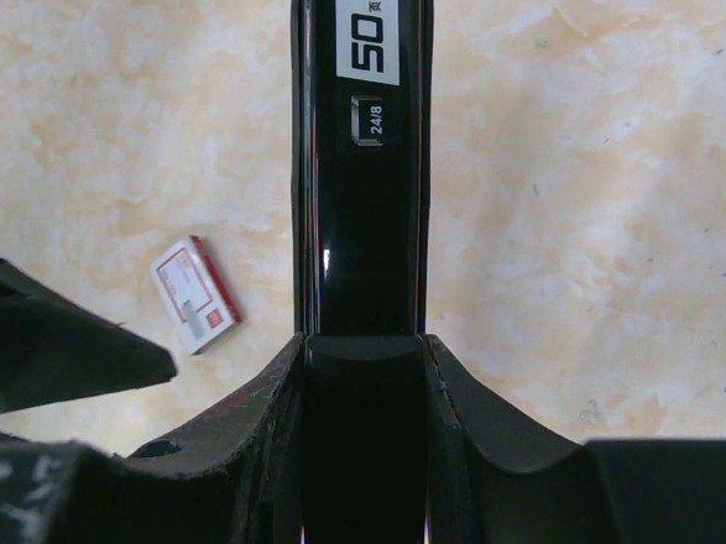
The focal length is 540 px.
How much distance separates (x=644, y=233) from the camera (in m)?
0.261

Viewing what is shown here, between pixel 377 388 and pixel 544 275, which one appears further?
pixel 544 275

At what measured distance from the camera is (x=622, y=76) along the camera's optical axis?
0.273 metres

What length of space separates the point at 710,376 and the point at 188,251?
0.303m

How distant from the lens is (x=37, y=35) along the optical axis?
0.454m

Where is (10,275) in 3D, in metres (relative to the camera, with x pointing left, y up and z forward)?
(0.133, -0.001, 0.206)

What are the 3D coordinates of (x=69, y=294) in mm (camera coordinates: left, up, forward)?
(218, -17, 405)

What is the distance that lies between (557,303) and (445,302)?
59 millimetres

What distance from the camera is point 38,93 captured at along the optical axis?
444mm

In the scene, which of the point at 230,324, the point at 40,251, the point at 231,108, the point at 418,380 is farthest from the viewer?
the point at 40,251

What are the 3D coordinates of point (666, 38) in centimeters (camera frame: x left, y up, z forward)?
(-15.7, 12.1, 26.7)

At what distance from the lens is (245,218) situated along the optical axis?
353 millimetres

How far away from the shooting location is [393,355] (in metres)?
0.117

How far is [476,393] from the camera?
0.098 metres

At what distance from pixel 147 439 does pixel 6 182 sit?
9.91 inches

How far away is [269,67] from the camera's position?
0.360 metres

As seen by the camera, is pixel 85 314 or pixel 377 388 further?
pixel 85 314

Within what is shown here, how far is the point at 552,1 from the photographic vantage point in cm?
29.2

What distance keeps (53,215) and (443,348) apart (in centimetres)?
39.6

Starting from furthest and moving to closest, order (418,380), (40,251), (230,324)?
(40,251), (230,324), (418,380)

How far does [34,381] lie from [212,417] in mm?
164

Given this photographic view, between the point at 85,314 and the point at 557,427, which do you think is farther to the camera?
the point at 557,427

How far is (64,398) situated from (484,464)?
20.5 cm
